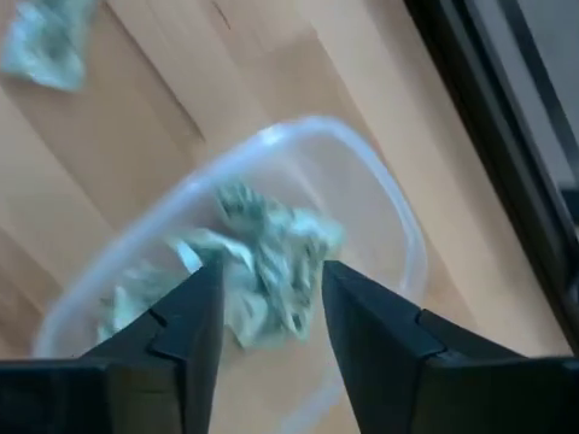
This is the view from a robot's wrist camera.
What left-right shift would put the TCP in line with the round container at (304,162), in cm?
right by 1.8cm
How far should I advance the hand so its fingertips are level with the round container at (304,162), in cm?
9.1cm
